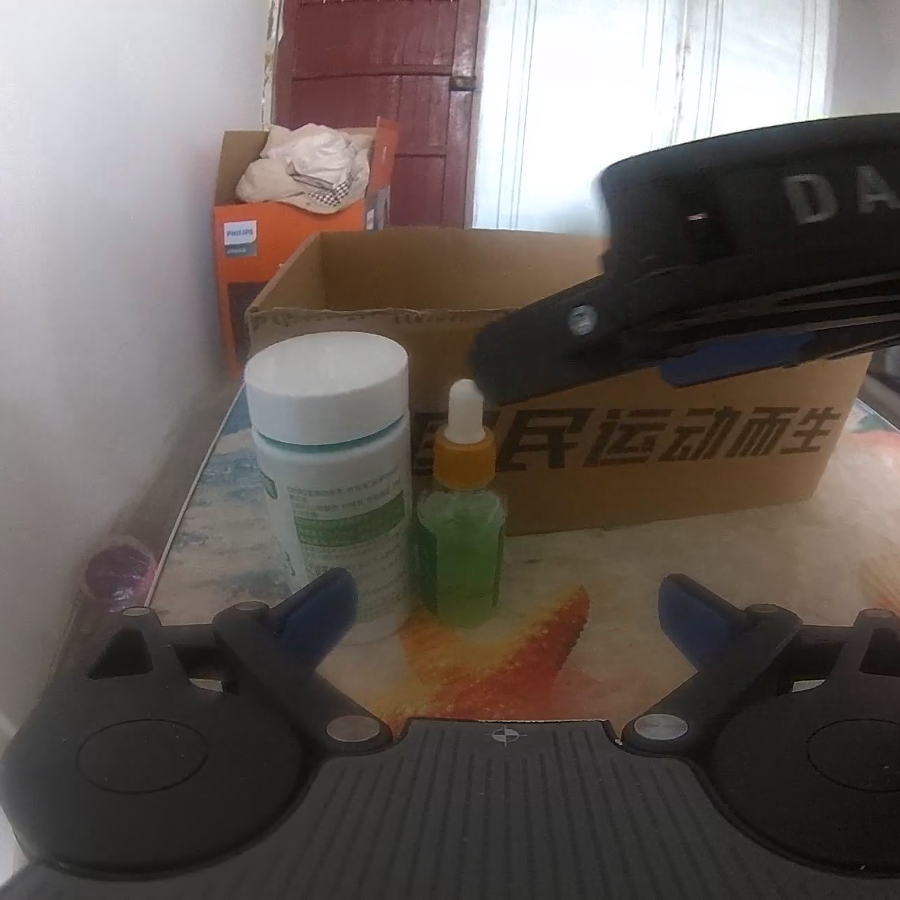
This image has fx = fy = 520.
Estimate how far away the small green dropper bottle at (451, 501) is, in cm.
18.1
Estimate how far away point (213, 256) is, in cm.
123.9
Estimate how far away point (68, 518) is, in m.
0.646
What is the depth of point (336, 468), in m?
0.141
